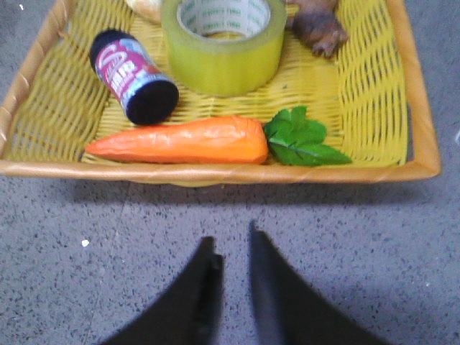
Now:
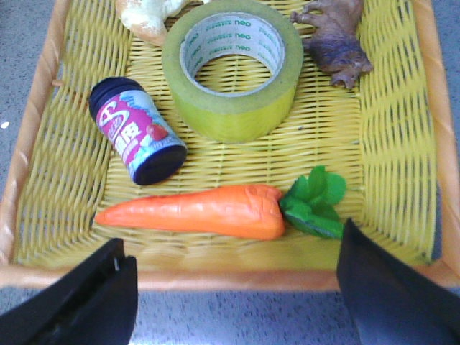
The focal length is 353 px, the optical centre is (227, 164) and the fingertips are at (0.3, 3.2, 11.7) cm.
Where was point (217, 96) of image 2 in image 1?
[209, 41]
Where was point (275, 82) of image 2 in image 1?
[262, 34]
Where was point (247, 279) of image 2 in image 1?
[231, 168]
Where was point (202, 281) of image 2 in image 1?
[187, 171]
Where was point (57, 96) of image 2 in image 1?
[61, 44]
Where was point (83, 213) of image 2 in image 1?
[74, 146]
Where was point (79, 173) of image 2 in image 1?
[74, 110]
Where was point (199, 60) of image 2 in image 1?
[194, 30]
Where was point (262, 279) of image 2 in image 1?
[245, 169]
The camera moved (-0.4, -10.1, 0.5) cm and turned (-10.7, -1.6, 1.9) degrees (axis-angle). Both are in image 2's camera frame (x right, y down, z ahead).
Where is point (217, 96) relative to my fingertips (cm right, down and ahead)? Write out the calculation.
In image 1: (209, 41)
Lens distortion: small
Corrected for the turn = (209, 41) rotated by (10.7, 1.6, -1.9) degrees = (212, -38)
Shift in y = -38 − 96 = -134 px
Pixels from centre = -38 − 164 = -202 px
Depth = (focal length × move down − pixels from centre × move ahead) ÷ shift = (353 × (-10.1) − (-202) × 0.5) ÷ (-134) = (-3565.3 − (-101)) ÷ (-134) = -3464.3 ÷ (-134) = 25.9 cm
Right of the camera = (x − centre x) × depth ÷ focal length = (217 − 227) × 25.9 ÷ 353 = -0.7 cm
Down from the camera = (y − centre y) × depth ÷ focal length = (96 − 164) × 25.9 ÷ 353 = -5.0 cm
From the fingertips = (right, down, depth) − fingertips = (-0.7, -5.0, 25.9) − (0.3, 3.2, 11.7) = (-1.0, -8.2, 14.2) cm
Between the fingers? no
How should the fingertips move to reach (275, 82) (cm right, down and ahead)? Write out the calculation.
In image 1: (262, 34)
Lens distortion: small
Corrected for the turn = (262, 34) rotated by (10.7, 1.6, -1.9) degrees = (270, -49)
Shift in y = -49 − 82 = -131 px
Pixels from centre = -49 − 164 = -213 px
Depth = (focal length × move down − pixels from centre × move ahead) ÷ shift = (353 × (-10.1) − (-213) × 0.5) ÷ (-131) = (-3565.3 − (-106.5)) ÷ (-131) = -3458.8 ÷ (-131) = 26.4 cm
Right of the camera = (x − centre x) × depth ÷ focal length = (275 − 227) × 26.4 ÷ 353 = 3.6 cm
Down from the camera = (y − centre y) × depth ÷ focal length = (82 − 164) × 26.4 ÷ 353 = -6.1 cm
From the fingertips = (right, down, depth) − fingertips = (3.6, -6.1, 26.4) − (0.3, 3.2, 11.7) = (3.3, -9.3, 14.7) cm
Between the fingers? no
